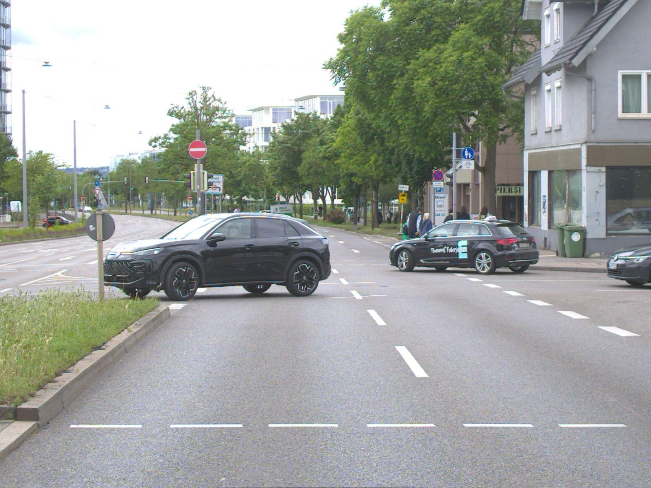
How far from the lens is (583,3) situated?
46.7m

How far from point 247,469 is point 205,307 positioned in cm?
1413

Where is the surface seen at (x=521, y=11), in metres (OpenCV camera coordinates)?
(8.22, -9.70, 58.62)

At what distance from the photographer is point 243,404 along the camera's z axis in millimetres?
11304

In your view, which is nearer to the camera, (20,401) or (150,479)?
(150,479)

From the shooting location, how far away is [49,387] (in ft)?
35.4

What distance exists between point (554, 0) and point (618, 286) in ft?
73.5

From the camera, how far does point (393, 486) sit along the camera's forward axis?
7.89 meters

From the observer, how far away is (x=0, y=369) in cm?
1077

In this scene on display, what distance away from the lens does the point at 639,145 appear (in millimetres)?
43664

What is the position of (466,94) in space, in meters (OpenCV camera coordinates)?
(5.90, -6.19, 58.36)

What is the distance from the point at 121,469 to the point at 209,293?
16350mm

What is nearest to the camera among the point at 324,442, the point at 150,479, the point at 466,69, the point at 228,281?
the point at 150,479

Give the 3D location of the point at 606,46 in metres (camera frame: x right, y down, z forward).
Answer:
(8.64, -6.04, 43.01)

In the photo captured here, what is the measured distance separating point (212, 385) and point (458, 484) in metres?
4.81

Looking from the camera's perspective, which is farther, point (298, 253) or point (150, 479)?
point (298, 253)

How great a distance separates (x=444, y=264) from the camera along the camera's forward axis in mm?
37443

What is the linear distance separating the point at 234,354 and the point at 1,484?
7.24m

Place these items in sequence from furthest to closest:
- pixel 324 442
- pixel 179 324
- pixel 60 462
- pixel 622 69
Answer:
pixel 622 69 → pixel 179 324 → pixel 324 442 → pixel 60 462

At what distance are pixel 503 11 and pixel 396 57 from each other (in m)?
5.04

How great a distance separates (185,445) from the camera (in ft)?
30.3

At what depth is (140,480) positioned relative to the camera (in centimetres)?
806

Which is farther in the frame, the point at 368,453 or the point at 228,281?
the point at 228,281
